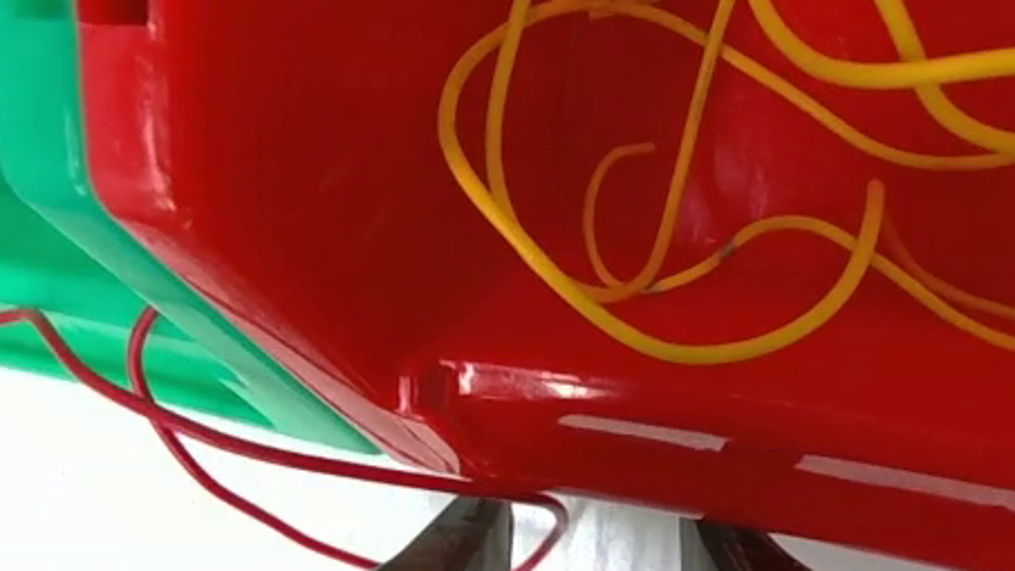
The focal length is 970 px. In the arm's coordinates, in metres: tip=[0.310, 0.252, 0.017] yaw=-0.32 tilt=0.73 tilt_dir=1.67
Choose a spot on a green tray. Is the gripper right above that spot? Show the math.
Green tray: pixel (41, 124)
Where the gripper would land: (606, 477)
Gap right in the image ≈ -0.019 m
Gap up in the image ≈ 0.054 m
Image right, in the arm's axes = (cos(yaw), sin(yaw)) = (cos(-0.32), sin(-0.32)) = (0.949, -0.315)
Image up, in the arm's axes = (-sin(yaw), cos(yaw)) = (0.315, 0.949)
Move = gap right · image right + gap up · image up = -0.019 · (0.949, -0.315) + 0.054 · (0.315, 0.949) = (-0.001, 0.057) m
Target = tip + move = (0.310, 0.252) + (-0.001, 0.057) = (0.309, 0.309) m
Length of the move = √((-0.001)² + 0.057²) = 0.057 m
Lined up (within 0.02 m)? 0.057 ≥ 0.02, so no
